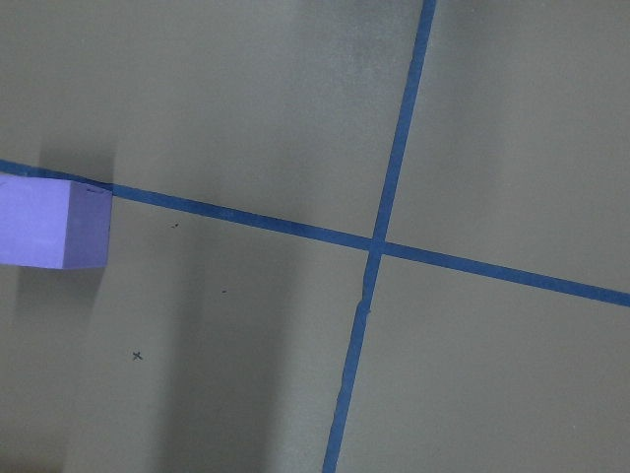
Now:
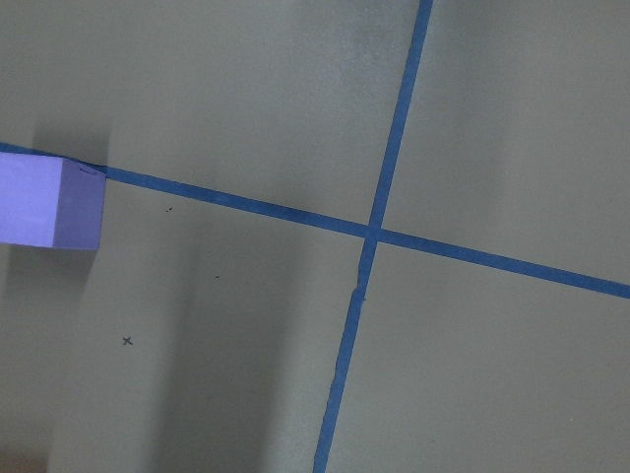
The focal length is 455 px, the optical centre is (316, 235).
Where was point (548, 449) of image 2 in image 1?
[550, 454]
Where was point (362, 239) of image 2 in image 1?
[366, 252]
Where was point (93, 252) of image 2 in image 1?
[100, 269]
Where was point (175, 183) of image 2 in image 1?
[181, 200]
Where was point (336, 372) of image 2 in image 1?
[342, 383]
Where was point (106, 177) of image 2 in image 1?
[113, 195]
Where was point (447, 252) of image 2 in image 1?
[450, 264]
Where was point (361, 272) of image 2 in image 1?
[366, 284]
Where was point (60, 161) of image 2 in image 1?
[68, 183]
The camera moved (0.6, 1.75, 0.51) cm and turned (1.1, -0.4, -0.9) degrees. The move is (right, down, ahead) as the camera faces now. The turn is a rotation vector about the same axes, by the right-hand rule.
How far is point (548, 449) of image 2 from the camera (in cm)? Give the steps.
Same point in image 1: (550, 454)
Lens distortion: small
Corrected for the turn = (550, 454) rotated by (-1.1, 0.4, 0.9) degrees = (553, 469)
Shift in y = 469 − 449 = 20 px
Pixels from centre = 469 − 235 = 234 px
Depth = (focal length × move down − pixels from centre × move ahead) ÷ shift = (455 × 1.75 − 234 × 0.51) ÷ 20 = (796.25 − 119.34) ÷ 20 = 676.91 ÷ 20 = 33.8 cm
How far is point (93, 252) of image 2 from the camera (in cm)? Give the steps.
Same point in image 1: (100, 269)
Lens distortion: small
Corrected for the turn = (100, 269) rotated by (-1.1, 0.4, 0.9) degrees = (103, 274)
Shift in y = 274 − 252 = 22 px
Pixels from centre = 274 − 235 = 39 px
Depth = (focal length × move down − pixels from centre × move ahead) ÷ shift = (455 × 1.75 − 39 × 0.51) ÷ 22 = (796.25 − 19.89) ÷ 22 = 776.36 ÷ 22 = 35.3 cm
